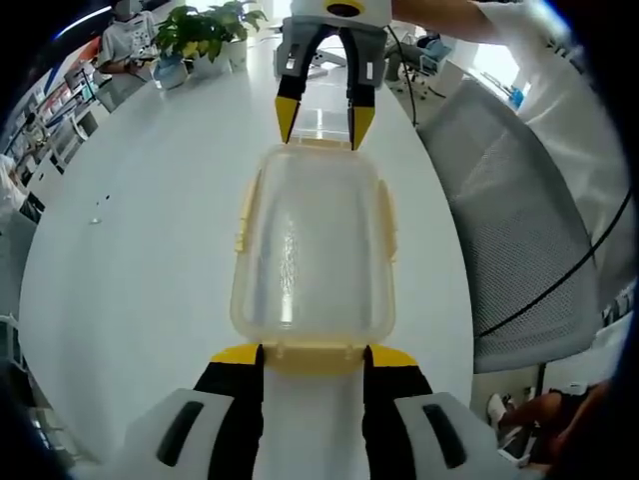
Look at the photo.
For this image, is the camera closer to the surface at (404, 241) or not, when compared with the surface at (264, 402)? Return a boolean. False
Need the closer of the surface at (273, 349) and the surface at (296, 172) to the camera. The surface at (273, 349).
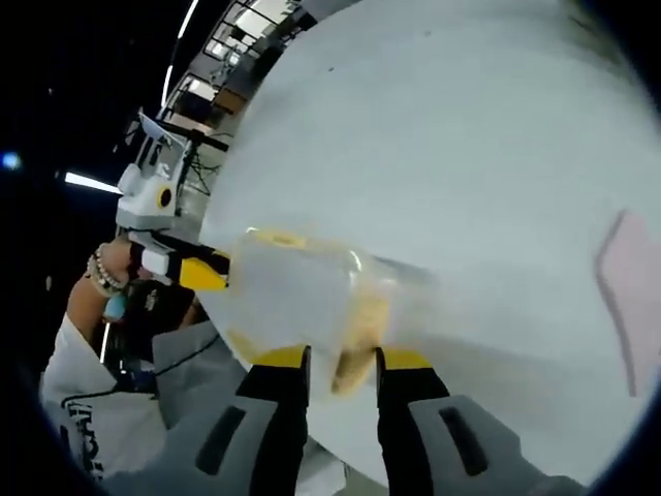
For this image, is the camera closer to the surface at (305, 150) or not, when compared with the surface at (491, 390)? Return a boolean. False
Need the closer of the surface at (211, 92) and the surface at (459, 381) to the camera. The surface at (459, 381).
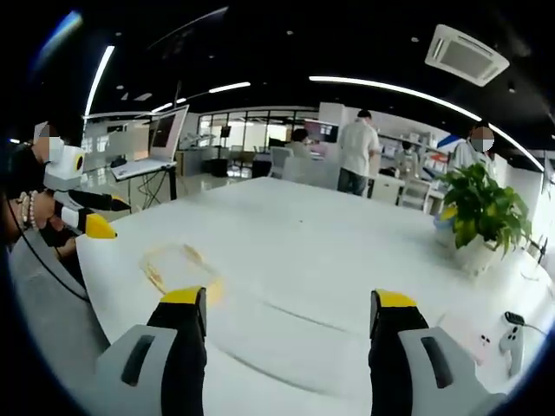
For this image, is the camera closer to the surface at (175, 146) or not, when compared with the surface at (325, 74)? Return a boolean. True
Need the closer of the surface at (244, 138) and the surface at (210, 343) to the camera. The surface at (210, 343).
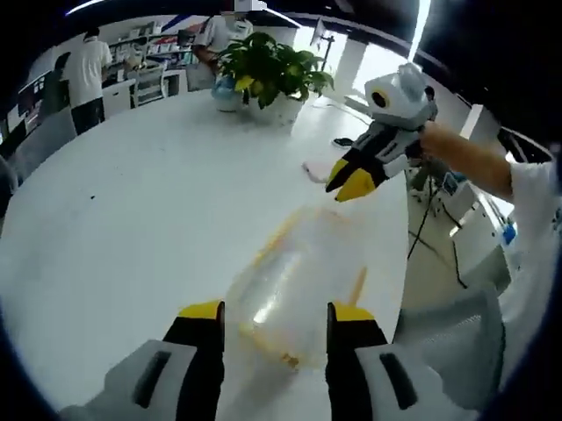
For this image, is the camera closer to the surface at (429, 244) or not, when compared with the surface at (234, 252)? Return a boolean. False
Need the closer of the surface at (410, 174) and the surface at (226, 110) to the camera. The surface at (226, 110).
